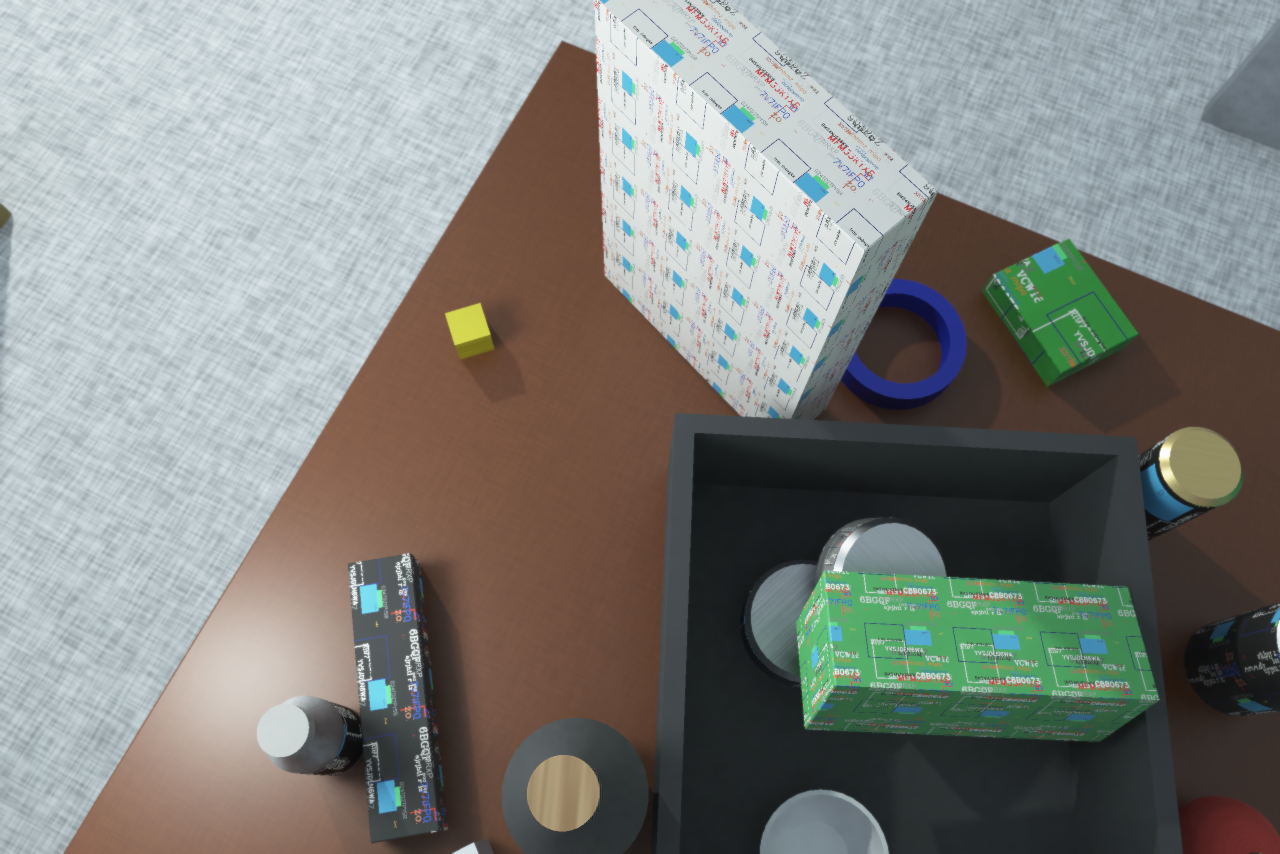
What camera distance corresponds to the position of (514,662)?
0.749 metres

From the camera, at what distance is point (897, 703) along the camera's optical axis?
0.602m

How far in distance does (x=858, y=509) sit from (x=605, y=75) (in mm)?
368

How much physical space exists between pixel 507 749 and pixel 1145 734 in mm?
407

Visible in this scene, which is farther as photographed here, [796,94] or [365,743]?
[365,743]

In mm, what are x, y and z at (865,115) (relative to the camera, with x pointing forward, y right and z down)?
(1808, 387, -535)

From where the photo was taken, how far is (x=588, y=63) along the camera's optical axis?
919mm

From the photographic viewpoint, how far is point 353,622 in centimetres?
72.2

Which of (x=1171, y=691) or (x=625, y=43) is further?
(x=1171, y=691)

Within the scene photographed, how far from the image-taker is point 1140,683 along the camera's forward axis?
0.600 m

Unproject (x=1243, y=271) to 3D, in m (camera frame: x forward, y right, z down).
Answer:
(1.718, 0.984, -0.254)

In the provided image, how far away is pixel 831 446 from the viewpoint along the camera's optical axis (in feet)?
2.273

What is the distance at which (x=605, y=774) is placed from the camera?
19.87 inches

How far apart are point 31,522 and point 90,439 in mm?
144

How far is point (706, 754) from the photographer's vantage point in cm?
72.7

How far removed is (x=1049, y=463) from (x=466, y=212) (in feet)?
1.612

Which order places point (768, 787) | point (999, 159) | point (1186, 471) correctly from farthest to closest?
point (999, 159)
point (768, 787)
point (1186, 471)

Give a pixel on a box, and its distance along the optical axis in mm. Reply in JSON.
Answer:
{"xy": [396, 699], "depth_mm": 705}
